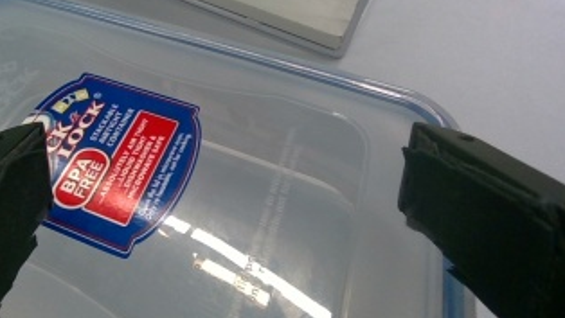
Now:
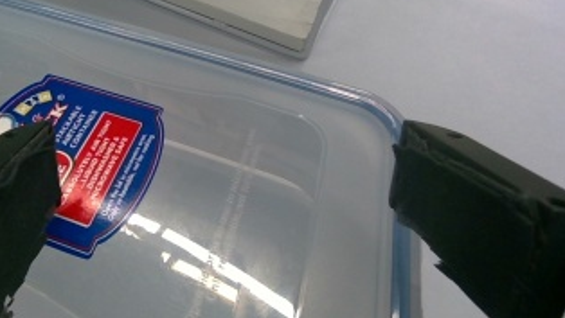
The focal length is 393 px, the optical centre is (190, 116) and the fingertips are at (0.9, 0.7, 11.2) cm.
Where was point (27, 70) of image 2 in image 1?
[64, 69]
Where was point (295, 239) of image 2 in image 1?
[338, 246]
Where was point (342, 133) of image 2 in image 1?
[385, 134]
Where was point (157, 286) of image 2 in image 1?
[194, 288]
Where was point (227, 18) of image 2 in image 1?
[261, 17]
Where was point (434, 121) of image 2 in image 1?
[484, 121]
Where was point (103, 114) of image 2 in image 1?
[139, 112]
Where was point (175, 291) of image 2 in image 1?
[213, 294]
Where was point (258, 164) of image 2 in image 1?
[297, 166]
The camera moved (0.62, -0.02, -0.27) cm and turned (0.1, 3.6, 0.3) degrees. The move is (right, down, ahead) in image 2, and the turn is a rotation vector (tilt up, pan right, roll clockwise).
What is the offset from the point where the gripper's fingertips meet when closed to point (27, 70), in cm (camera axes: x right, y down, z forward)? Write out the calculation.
In image 1: (64, 69)
Lens distortion: small
Corrected for the turn = (64, 69) rotated by (-0.1, -3.6, -0.3) degrees = (36, 69)
Shift in x = 36 - 27 = 9 px, too small to triangulate
Depth by eye ≈ 23.3 cm
Right of the camera = (x - centre x) × depth / focal length = (27 - 190) × 23.3 / 393 = -9.7 cm
Down from the camera = (y - centre y) × depth / focal length = (70 - 116) × 23.3 / 393 = -2.7 cm
From the fingertips = (right, down, depth) - fingertips = (-9.7, -2.7, 23.3) - (0.9, 0.7, 11.2) = (-10.6, -3.4, 12.1) cm
Between the fingers? no
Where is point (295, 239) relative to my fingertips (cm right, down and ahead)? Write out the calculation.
In image 1: (338, 246)
Lens distortion: small
Corrected for the turn = (338, 246) rotated by (-0.1, -3.6, -0.3) degrees = (311, 243)
Shift in x = 311 - 295 = 16 px
Pixels from centre = 311 - 190 = 121 px
Depth = (focal length × move right - pixels from centre × move ahead) / shift = (393 × 0.62 - 121 × (-0.27)) / 16 = (243.66 - (-32.67)) / 16 = 276.33 / 16 = 17.3 cm
Right of the camera = (x - centre x) × depth / focal length = (295 - 190) × 17.3 / 393 = 4.6 cm
Down from the camera = (y - centre y) × depth / focal length = (239 - 116) × 17.3 / 393 = 5.4 cm
From the fingertips = (right, down, depth) - fingertips = (4.6, 5.4, 17.3) - (0.9, 0.7, 11.2) = (3.7, 4.7, 6.1) cm
Between the fingers? no
